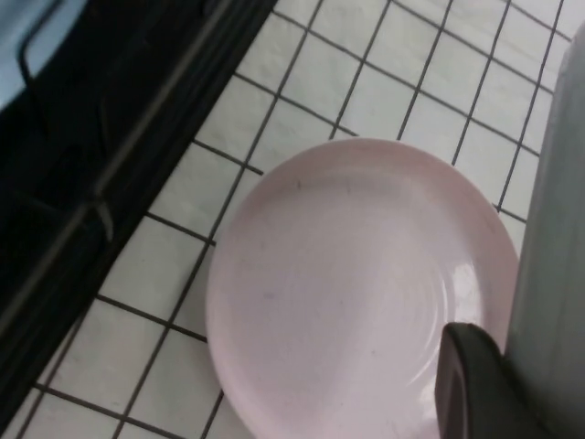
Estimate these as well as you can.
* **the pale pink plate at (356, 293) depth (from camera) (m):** 0.309
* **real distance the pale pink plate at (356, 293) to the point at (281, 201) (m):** 0.066
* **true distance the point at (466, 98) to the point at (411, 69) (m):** 0.041
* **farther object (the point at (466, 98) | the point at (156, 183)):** point at (466, 98)
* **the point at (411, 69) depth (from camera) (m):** 0.357
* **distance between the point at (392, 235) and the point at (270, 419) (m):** 0.122
